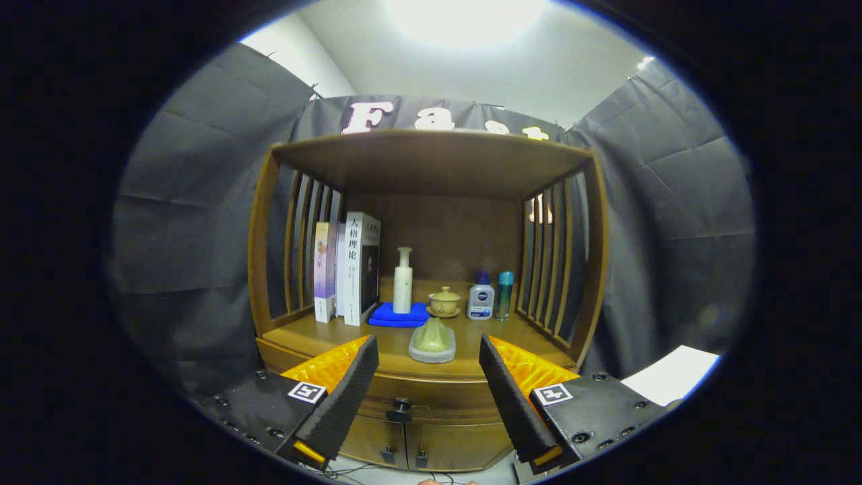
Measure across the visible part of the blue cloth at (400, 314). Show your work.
True size ~ 12.0 cm
Edges: (372, 314), (428, 315)
Size in pixels = sqrt((428 - 372)**2 + (315 - 314)**2) = 56 px
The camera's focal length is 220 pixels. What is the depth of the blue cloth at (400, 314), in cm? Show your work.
Depth = focal length * true size / size in pixels = 220 * 12.0 / 56 = 47.1 cm
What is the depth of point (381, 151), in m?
0.326
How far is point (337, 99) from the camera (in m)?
1.078
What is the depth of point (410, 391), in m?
0.246
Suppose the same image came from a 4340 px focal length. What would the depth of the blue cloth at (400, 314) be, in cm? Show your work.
Depth = focal length * true size / size in pixels = 4340 * 12.0 / 56 = 930.0 cm
